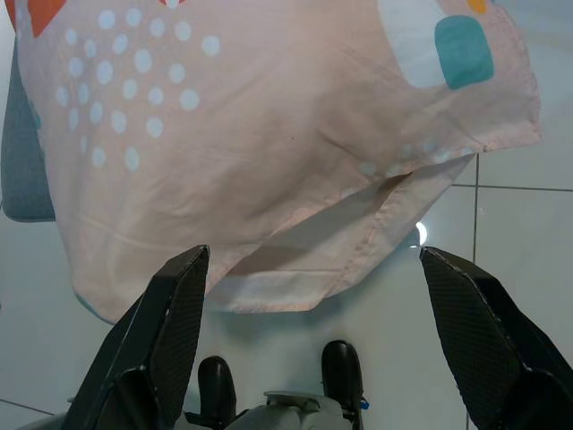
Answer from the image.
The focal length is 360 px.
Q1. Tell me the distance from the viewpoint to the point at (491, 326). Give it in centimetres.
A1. About 8 centimetres from the camera.

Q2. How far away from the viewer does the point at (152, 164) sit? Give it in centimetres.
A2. The camera is 25 centimetres from the point at (152, 164).

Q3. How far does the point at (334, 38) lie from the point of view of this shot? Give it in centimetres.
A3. Its depth is about 25 centimetres.

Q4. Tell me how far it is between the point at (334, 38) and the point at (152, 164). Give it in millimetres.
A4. About 154 millimetres apart.

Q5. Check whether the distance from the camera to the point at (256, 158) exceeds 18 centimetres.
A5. Yes.

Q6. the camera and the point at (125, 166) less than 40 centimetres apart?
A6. Yes.

